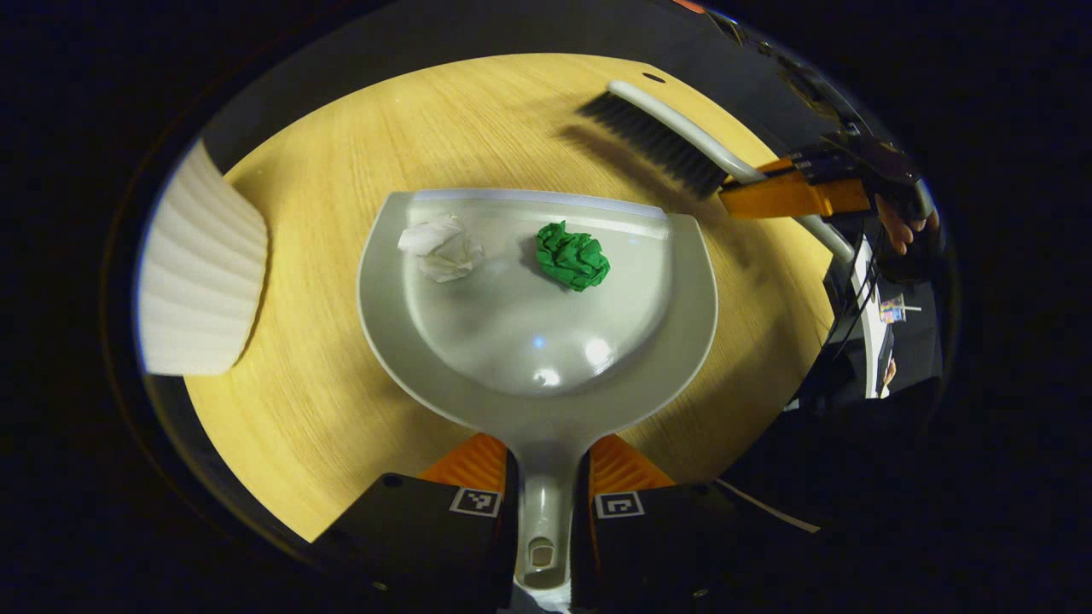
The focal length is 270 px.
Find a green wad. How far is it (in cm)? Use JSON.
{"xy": [572, 256], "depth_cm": 14.9}
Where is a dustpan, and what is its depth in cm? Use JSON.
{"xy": [538, 341], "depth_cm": 15.8}
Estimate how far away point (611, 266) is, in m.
0.165
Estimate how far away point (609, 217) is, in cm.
16.2
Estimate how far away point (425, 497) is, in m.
0.061
